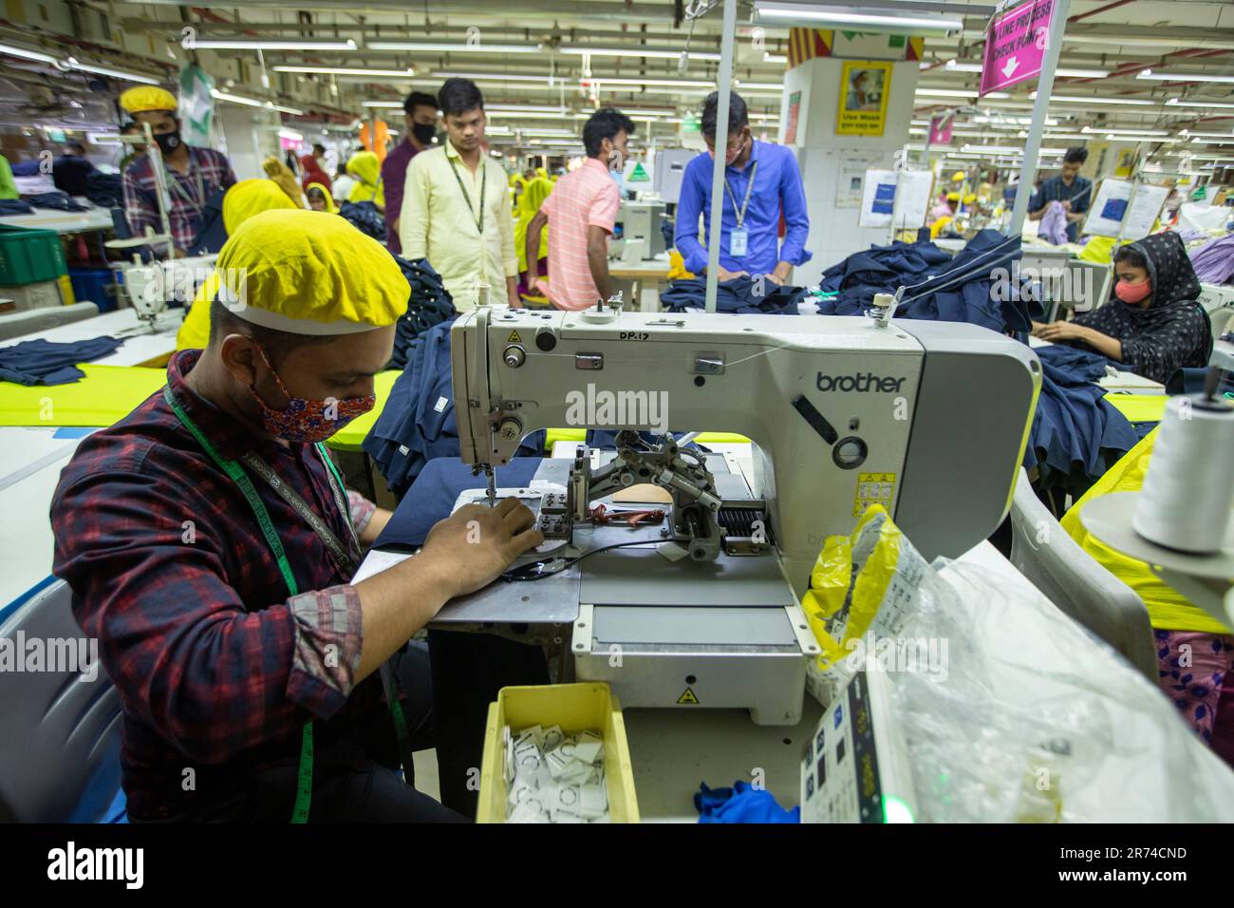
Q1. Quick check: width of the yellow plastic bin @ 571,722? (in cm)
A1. 18.2 cm

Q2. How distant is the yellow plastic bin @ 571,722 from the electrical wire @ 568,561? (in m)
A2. 0.268 m

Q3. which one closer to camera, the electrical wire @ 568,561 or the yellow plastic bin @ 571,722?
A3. the yellow plastic bin

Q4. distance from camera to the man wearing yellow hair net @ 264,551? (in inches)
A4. 42.9 in

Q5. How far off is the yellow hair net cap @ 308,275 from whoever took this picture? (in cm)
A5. 100.3 cm

